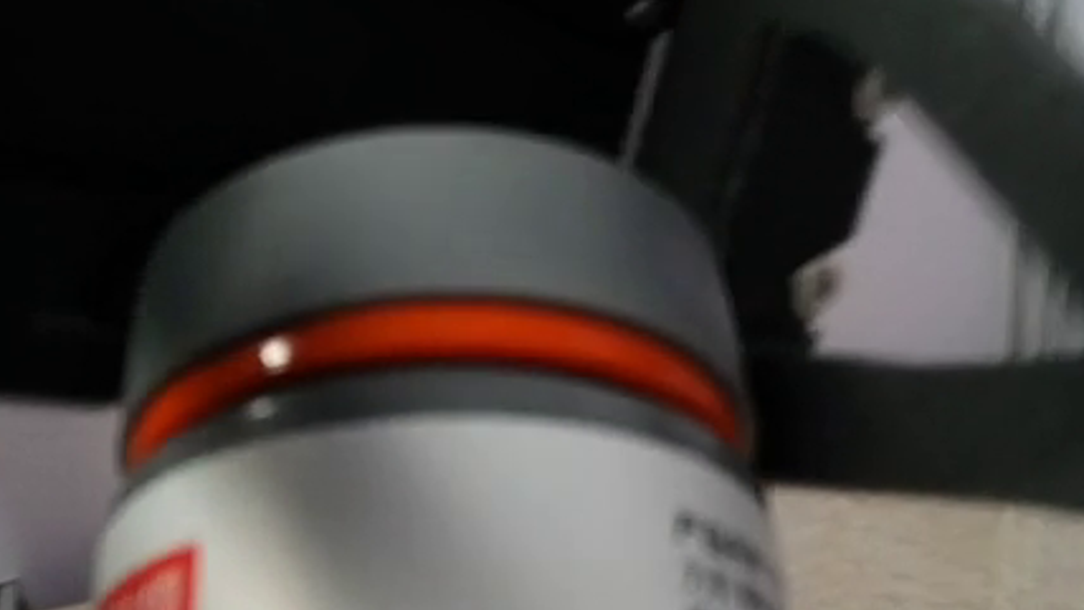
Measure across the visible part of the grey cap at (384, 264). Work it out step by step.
Physical size: about 4.3 cm
Opposite edges: (145, 276), (707, 250)
Size in the image = sqrt((707 - 145)^2 + (276 - 250)^2) = 563 px
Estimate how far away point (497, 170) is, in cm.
8.8
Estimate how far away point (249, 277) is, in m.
0.086
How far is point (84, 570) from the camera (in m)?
0.800
